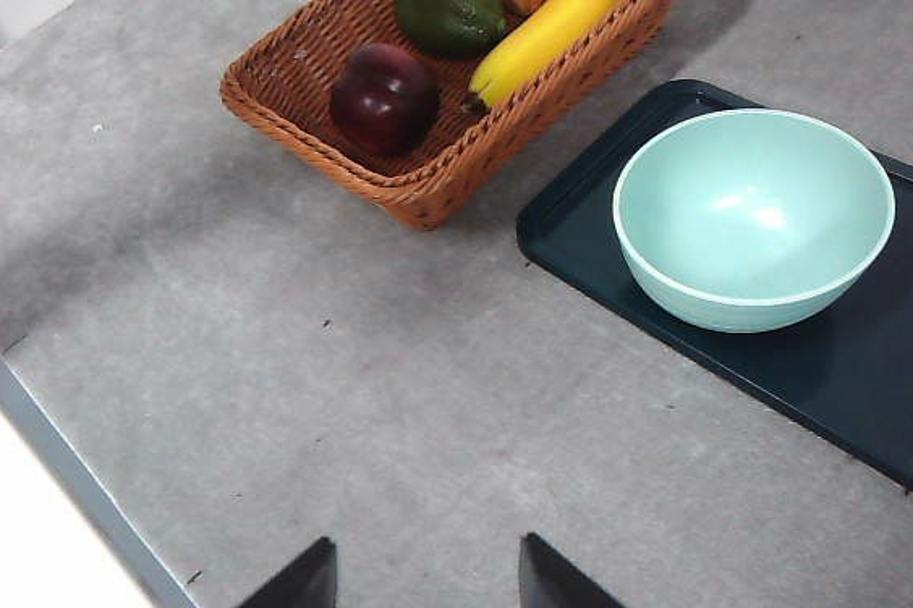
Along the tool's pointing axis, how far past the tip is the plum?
14.2 inches.
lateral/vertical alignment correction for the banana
Right: 2.9 inches, up: 4.2 inches.
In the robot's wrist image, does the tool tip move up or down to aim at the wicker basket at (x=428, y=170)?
Up.
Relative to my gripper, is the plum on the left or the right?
Left.
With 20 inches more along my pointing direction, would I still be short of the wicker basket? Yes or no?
No.
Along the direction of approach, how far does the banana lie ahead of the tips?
14.5 inches.
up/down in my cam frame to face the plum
Up.
